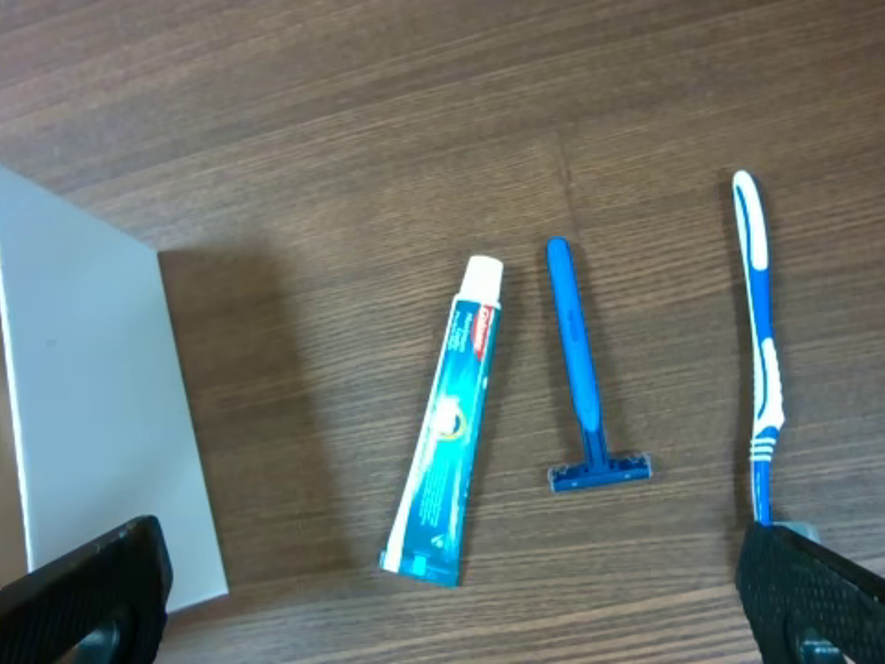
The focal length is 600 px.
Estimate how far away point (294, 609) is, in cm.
26.8
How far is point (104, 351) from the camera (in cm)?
25.9
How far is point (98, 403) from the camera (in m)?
0.25
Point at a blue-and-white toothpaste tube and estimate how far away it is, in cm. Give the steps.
Position in the image: (423, 554)
Edges: (417, 578), (465, 272)
Apparent span = √((465 − 417)² + (578 − 272)²) = 310 px
Physical span ≈ 13.6 cm
Depth = focal length × physical span / apparent span = 600 × 13.6 / 310 = 26.3 cm
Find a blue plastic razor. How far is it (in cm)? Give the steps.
Position in the image: (607, 469)
Edges: (562, 238), (602, 485)
Apparent span = √((602 − 562)² + (485 − 238)²) = 250 px
Physical span ≈ 11.1 cm
Depth = focal length × physical span / apparent span = 600 × 11.1 / 250 = 26.6 cm
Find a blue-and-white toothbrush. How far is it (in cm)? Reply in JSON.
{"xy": [751, 213], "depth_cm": 26.4}
